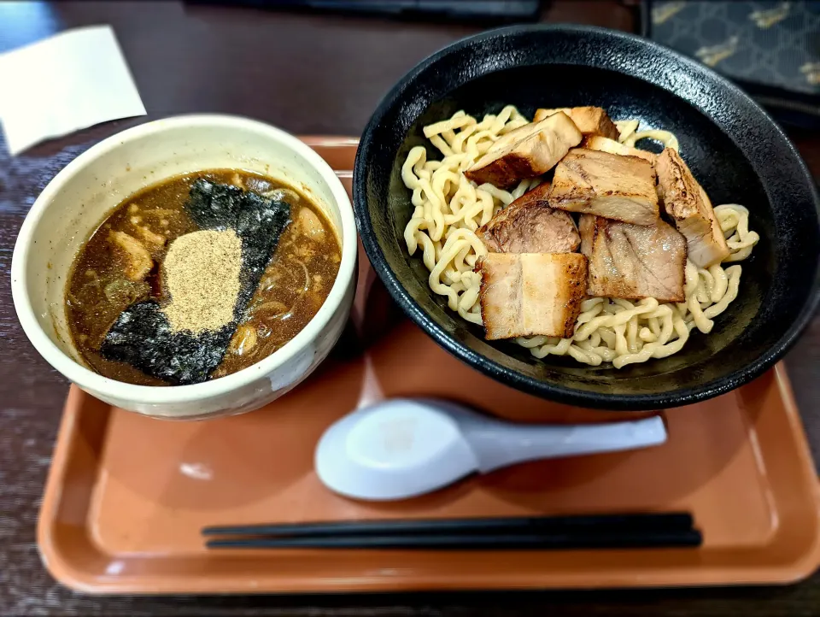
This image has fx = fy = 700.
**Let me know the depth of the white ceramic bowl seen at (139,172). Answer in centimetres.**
30.7 cm

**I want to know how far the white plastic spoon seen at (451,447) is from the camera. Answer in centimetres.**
32.2 cm

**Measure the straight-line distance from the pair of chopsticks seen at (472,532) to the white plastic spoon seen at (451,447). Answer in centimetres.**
3.9 cm

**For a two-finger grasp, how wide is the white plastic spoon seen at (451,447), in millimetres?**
38 mm

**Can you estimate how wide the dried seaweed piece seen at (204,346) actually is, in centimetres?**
4.2 cm

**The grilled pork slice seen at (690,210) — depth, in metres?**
0.305 m

